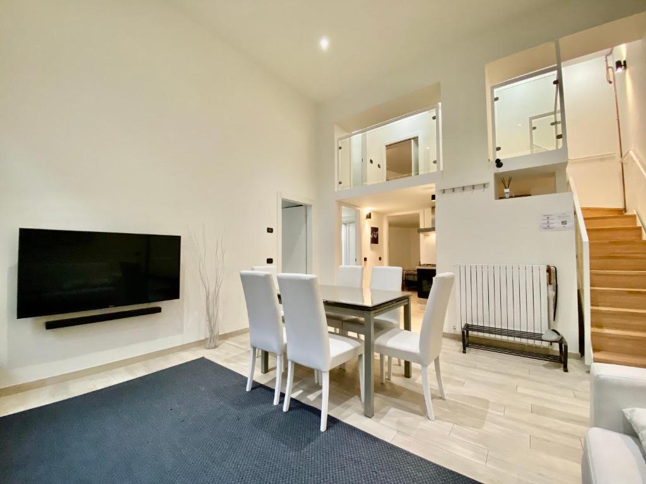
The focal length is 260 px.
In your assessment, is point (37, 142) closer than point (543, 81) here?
Yes

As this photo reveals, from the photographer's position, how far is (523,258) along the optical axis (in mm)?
3293

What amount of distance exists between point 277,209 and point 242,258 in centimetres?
110

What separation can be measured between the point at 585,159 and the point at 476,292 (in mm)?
4077

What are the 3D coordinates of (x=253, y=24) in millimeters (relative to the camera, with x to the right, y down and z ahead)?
(-950, -2987, 3600)

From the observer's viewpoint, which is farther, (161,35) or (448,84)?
(448,84)

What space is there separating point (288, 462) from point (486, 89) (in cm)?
474

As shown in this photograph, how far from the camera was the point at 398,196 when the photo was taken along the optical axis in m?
5.02

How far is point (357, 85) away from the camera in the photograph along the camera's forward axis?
16.3ft

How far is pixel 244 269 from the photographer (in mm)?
4113

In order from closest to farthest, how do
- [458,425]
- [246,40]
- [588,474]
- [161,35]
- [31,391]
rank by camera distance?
[588,474] < [458,425] < [31,391] < [161,35] < [246,40]

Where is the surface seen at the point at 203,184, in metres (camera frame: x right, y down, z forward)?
(-1.64, -0.79, 3.58)

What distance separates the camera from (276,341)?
210 cm

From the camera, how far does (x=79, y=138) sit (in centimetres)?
260

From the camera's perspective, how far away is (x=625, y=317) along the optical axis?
2.70 meters

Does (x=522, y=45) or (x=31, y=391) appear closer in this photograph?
(x=31, y=391)

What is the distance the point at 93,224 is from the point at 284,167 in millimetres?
2957

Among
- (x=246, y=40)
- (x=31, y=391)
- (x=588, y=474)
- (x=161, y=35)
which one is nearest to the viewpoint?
(x=588, y=474)

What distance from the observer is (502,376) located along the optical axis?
255cm

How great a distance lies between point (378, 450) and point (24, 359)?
302 cm

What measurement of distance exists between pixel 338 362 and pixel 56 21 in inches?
159

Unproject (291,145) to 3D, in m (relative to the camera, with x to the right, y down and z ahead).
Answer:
(-0.59, -1.84, 4.99)

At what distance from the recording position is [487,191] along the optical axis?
3.56 meters
